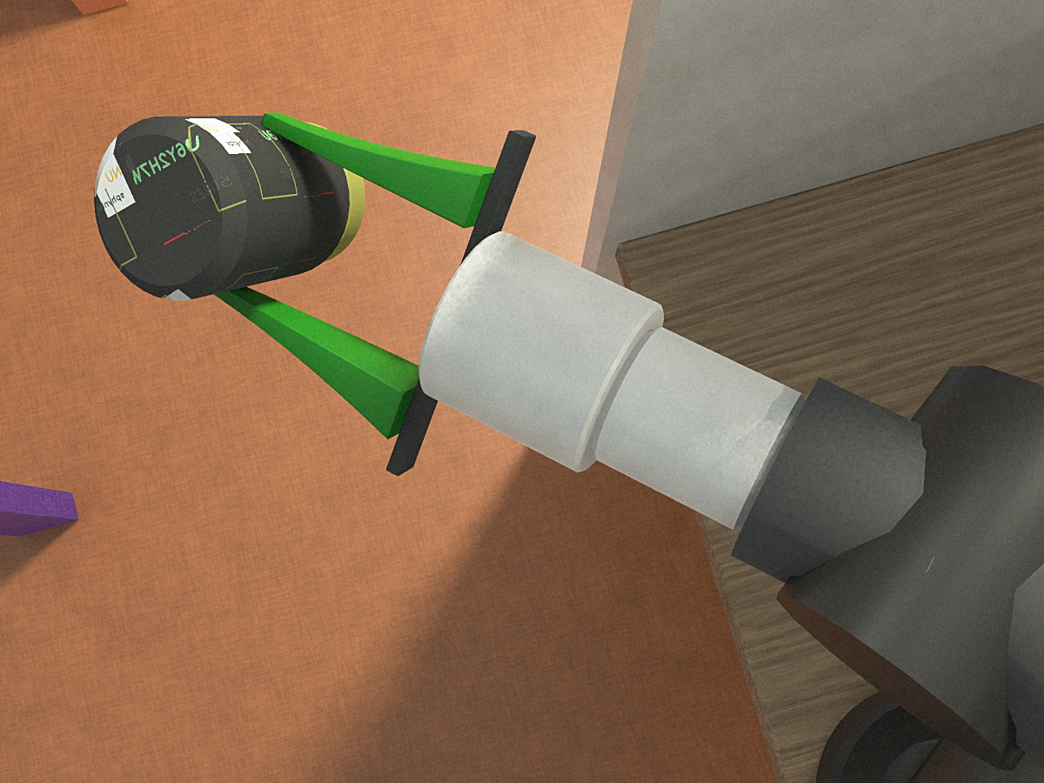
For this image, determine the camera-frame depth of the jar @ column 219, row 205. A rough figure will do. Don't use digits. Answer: Four hundred twelve millimetres.
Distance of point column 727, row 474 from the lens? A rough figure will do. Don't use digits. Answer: Three hundred ninety-three millimetres.
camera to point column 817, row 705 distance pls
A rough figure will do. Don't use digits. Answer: Six hundred fifty-one millimetres.
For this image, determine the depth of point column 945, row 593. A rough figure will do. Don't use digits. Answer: Three hundred fifty-four millimetres.
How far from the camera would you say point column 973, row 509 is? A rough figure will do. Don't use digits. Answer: Three hundred sixty-one millimetres.
